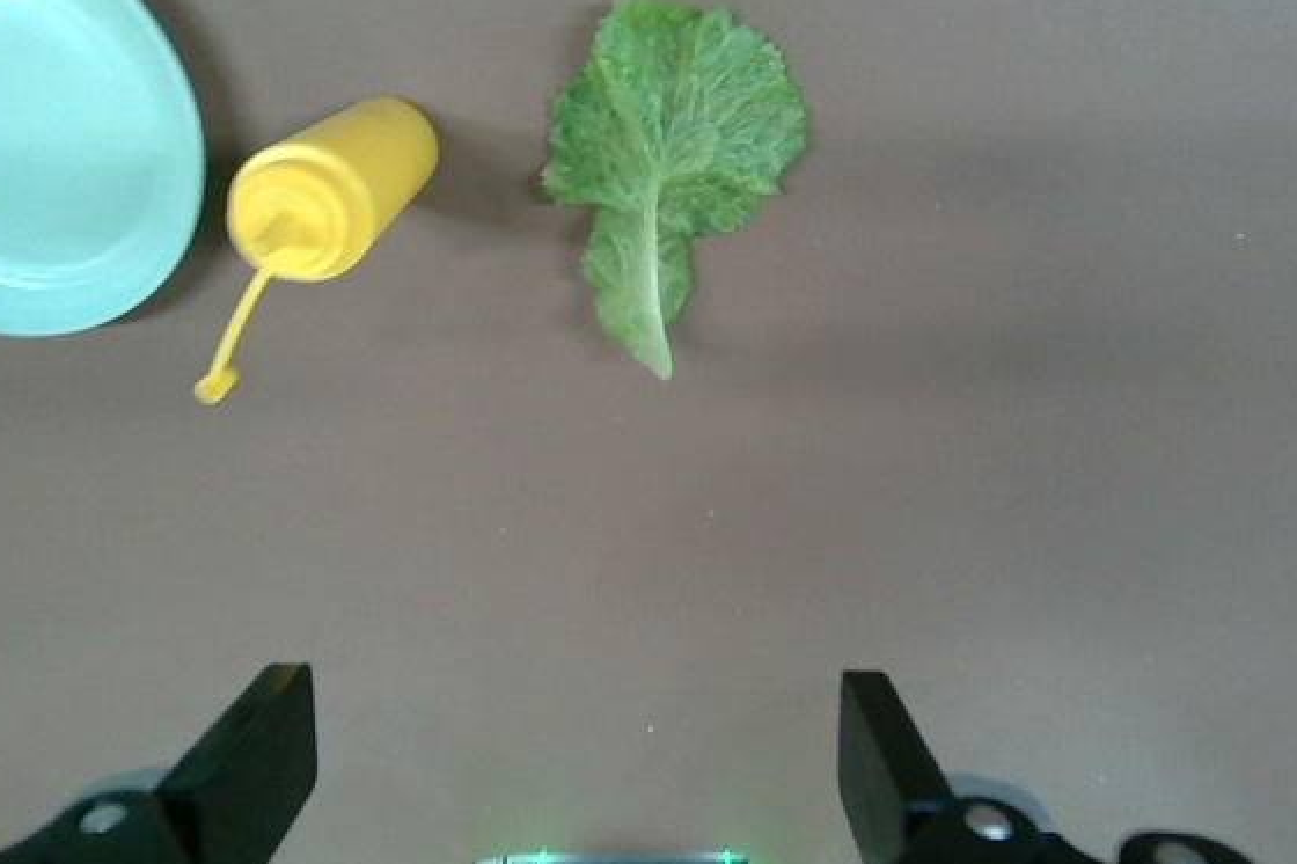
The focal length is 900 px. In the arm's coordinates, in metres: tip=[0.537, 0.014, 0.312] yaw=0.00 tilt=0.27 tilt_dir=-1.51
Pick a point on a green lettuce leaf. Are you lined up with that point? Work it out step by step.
Green lettuce leaf: at (677, 128)
Spot straight below the gripper: (604, 260)
Gap right in the image: about 0.035 m
Gap up in the image: about 0.062 m
Image right, in the arm's axes = (cos(yaw), sin(yaw)) = (cos(0.00), sin(0.00)) = (1.000, 0.000)
Image up, in the arm's axes = (-sin(yaw), cos(yaw)) = (0.000, 1.000)
Move = gap right * image right + gap up * image up = 0.035 * (1.000, 0.000) + 0.062 * (0.000, 1.000) = (0.035, 0.062) m
Goal = tip + move = (0.537, 0.014) + (0.035, 0.062) = (0.572, 0.076) m
Distance to move = sqrt(0.035^2 + 0.062^2) = 0.071 m
Lined up (within 0.02 m)? 0.071 >= 0.02, so no
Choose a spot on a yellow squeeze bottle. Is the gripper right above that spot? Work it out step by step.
Yellow squeeze bottle: at (318, 198)
Spot straight below the gripper: (604, 260)
Gap right in the image: about -0.090 m
Gap up in the image: about 0.059 m
Image right, in the arm's axes = (cos(yaw), sin(yaw)) = (cos(0.00), sin(0.00)) = (1.000, 0.000)
Image up, in the arm's axes = (-sin(yaw), cos(yaw)) = (0.000, 1.000)
Move = gap right * image right + gap up * image up = -0.090 * (1.000, 0.000) + 0.059 * (0.000, 1.000) = (-0.090, 0.059) m
Goal = tip + move = (0.537, 0.014) + (-0.090, 0.059) = (0.447, 0.073) m
Distance to move = sqrt((-0.090)^2 + 0.059^2) = 0.108 m
Lined up (within 0.02 m)? 0.108 >= 0.02, so no
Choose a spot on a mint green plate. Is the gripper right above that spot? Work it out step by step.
Mint green plate: at (49, 128)
Spot straight below the gripper: (604, 260)
Gap right in the image: about -0.259 m
Gap up in the image: about 0.067 m
Image right, in the arm's axes = (cos(yaw), sin(yaw)) = (cos(0.00), sin(0.00)) = (1.000, 0.000)
Image up, in the arm's axes = (-sin(yaw), cos(yaw)) = (0.000, 1.000)
Move = gap right * image right + gap up * image up = -0.259 * (1.000, 0.000) + 0.067 * (0.000, 1.000) = (-0.259, 0.067) m
Goal = tip + move = (0.537, 0.014) + (-0.259, 0.067) = (0.278, 0.081) m
Distance to move = sqrt((-0.259)^2 + 0.067^2) = 0.268 m
Lined up (within 0.02 m)? 0.268 >= 0.02, so no
